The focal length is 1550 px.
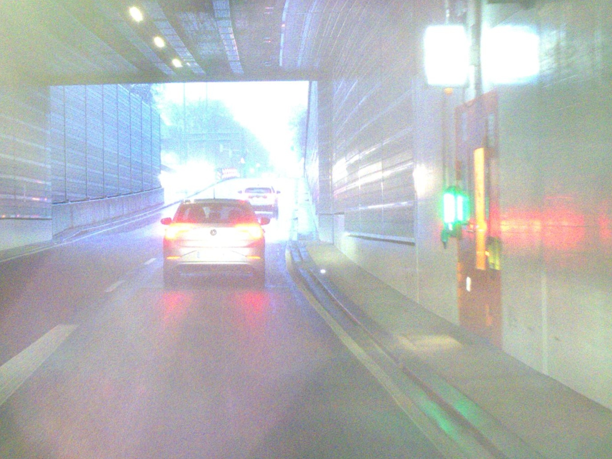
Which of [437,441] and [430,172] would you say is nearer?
[437,441]

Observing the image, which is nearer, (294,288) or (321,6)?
(294,288)

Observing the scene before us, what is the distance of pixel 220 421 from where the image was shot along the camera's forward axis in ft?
33.6

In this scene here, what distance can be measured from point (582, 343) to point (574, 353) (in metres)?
0.33

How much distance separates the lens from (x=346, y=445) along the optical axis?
924 cm

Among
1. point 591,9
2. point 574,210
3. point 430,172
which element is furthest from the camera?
point 430,172

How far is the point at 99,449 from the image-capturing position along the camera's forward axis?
9.06 metres

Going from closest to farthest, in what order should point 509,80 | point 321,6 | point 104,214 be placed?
1. point 509,80
2. point 321,6
3. point 104,214

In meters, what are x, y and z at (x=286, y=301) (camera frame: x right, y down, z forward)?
(-0.26, 0.96, 21.00)

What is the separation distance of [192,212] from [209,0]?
19.5 ft

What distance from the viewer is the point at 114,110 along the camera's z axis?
61.5m

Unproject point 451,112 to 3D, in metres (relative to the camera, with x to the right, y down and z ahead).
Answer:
(1.70, -1.35, 18.17)

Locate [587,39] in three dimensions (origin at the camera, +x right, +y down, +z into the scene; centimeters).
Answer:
(204, -137, 1132)

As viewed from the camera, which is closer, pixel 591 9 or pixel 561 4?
pixel 591 9

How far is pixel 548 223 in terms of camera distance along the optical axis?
12863mm

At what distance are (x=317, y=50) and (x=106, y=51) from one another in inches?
210

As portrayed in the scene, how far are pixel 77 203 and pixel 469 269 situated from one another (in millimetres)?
33978

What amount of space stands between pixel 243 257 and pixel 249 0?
643cm

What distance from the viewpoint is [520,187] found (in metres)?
14.0

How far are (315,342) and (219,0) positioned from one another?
578 inches

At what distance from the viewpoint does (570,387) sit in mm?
11612

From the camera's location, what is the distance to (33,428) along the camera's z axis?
32.7ft

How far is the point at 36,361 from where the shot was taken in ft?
44.5
